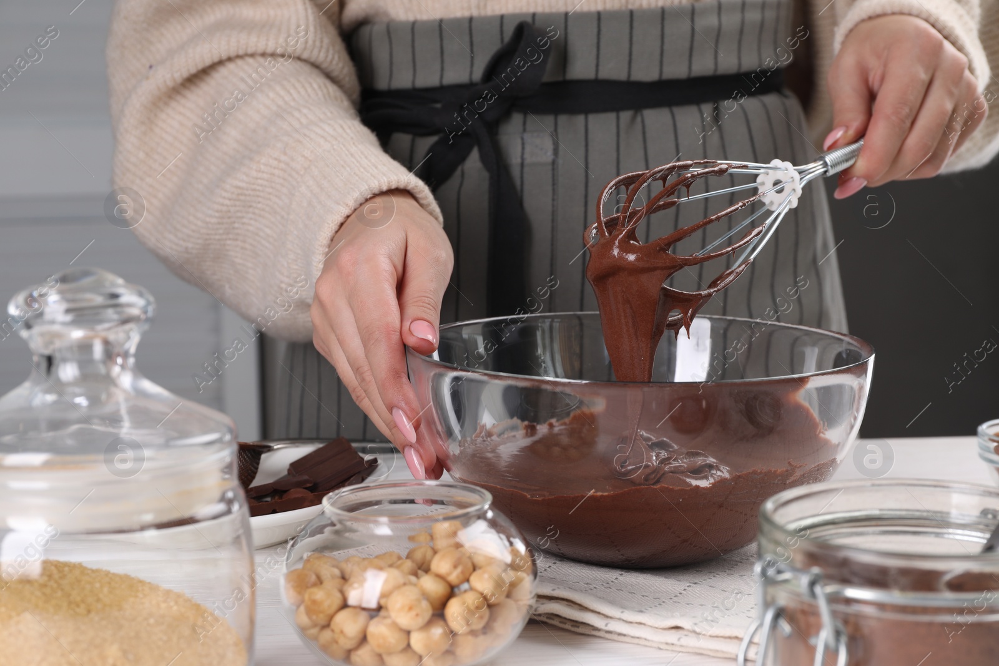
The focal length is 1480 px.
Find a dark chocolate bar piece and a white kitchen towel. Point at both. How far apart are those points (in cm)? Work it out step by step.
Dark chocolate bar piece: at (329, 464), depth ≈ 87.4 cm
White kitchen towel: at (654, 602), depth ≈ 73.1 cm
Gap in the image plane ≈ 18.6 cm
Depth gap = 87.4 − 73.1 = 14.3 cm
Distance = √(gap in the image plane² + depth gap²) = √(18.6² + 14.3²) = 23.5 cm
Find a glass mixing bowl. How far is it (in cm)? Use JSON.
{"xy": [640, 432], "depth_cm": 73.2}
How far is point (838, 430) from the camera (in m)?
0.776
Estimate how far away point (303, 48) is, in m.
1.065
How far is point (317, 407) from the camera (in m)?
1.181
